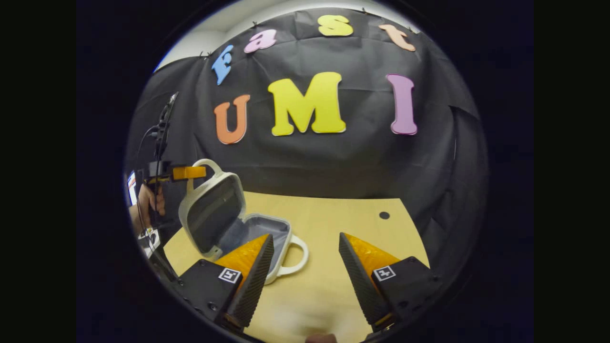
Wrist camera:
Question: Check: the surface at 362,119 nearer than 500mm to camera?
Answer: No

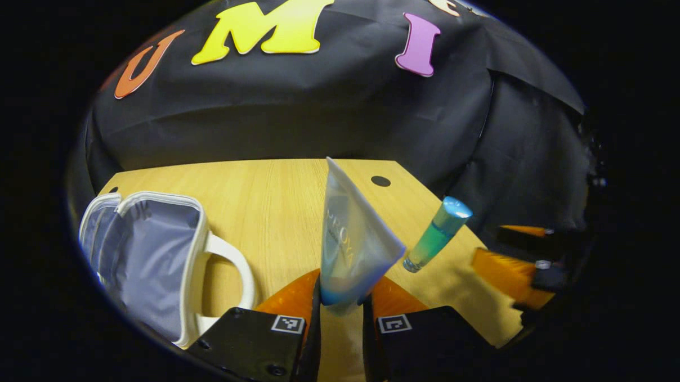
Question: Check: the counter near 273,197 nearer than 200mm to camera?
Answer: No

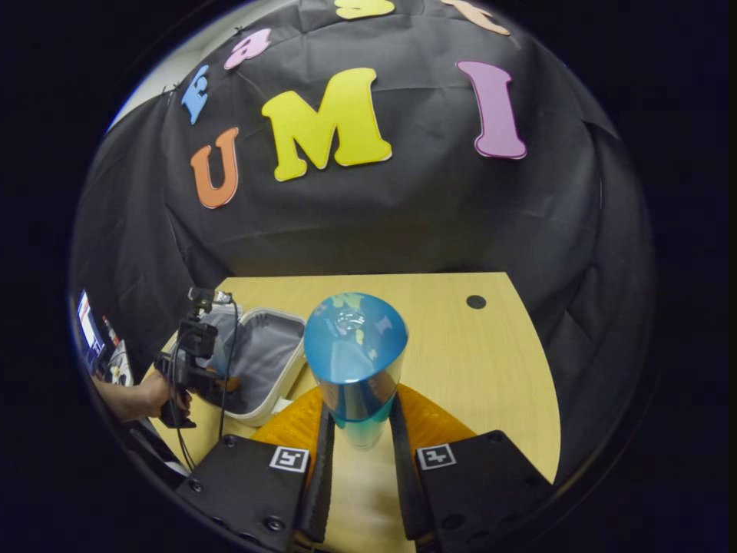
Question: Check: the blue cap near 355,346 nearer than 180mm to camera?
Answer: Yes

